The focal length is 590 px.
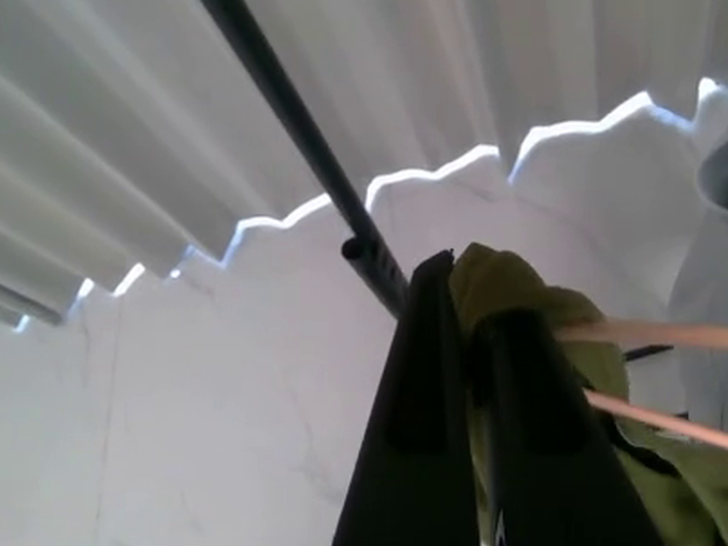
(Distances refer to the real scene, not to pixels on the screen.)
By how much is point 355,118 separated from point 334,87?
103mm

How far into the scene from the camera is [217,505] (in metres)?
1.31

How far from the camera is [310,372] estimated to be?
137.8 cm

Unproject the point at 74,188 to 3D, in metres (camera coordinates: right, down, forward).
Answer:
(-0.645, -0.190, 1.374)

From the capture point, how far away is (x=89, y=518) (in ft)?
4.63

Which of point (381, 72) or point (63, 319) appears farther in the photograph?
point (63, 319)

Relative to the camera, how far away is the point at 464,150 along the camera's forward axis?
1.46m

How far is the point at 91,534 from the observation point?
1.39 meters

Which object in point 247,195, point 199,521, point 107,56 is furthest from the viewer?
point 247,195

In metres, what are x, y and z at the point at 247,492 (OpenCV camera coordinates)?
(-0.251, 0.482, 1.295)

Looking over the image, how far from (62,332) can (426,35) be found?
4.255 feet

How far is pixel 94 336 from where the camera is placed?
167.6 centimetres

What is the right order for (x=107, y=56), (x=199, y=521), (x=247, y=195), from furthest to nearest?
(x=247, y=195), (x=199, y=521), (x=107, y=56)

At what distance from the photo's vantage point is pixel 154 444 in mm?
1442

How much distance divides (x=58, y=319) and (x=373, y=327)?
3.180ft

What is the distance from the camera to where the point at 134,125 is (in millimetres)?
1279

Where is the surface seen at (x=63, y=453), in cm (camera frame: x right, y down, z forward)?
(-75.3, 45.6, 152.6)

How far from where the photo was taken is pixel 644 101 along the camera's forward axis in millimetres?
1372

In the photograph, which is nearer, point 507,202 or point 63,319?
point 507,202

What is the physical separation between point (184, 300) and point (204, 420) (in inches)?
14.06

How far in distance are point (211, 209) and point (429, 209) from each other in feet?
1.84

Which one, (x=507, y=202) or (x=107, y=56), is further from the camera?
(x=507, y=202)

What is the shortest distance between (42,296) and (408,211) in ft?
3.39
